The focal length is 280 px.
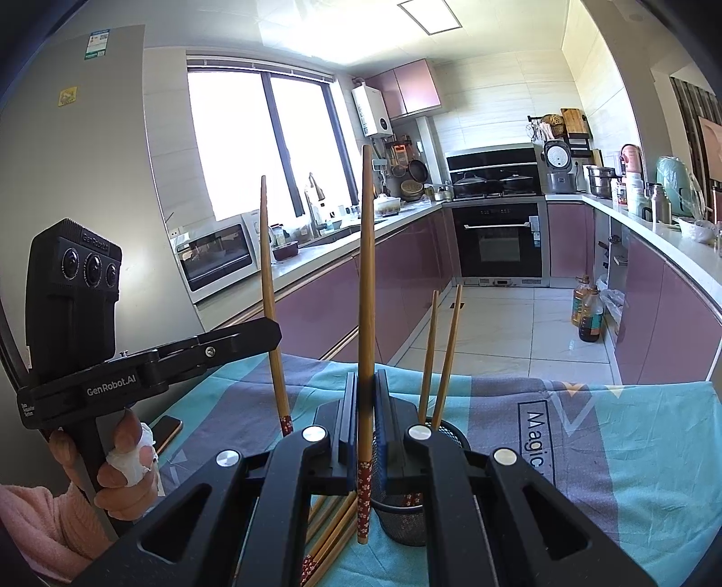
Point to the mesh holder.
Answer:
[406,519]

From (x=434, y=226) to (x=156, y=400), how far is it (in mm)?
2168

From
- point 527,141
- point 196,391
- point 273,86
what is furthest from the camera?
point 527,141

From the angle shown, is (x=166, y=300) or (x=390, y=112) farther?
(x=390, y=112)

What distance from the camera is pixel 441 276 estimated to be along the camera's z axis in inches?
91.19

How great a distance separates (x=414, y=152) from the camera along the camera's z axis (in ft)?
8.423

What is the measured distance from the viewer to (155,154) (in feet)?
2.839

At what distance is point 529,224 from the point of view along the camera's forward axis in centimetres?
186.2

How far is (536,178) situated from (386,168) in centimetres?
144.2

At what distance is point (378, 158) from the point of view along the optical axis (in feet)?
7.650

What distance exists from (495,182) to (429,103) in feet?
3.296

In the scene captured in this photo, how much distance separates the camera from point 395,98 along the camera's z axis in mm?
2153

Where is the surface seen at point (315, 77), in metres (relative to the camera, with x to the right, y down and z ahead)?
(-0.404, -2.005, 1.700)

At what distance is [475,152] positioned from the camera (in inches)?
86.15

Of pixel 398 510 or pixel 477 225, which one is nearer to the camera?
pixel 398 510

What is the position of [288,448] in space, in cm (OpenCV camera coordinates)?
(-2.1, 3.8, 7.0)

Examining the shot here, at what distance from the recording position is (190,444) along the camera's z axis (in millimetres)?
349

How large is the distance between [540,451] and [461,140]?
2929mm

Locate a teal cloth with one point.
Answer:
(632, 452)
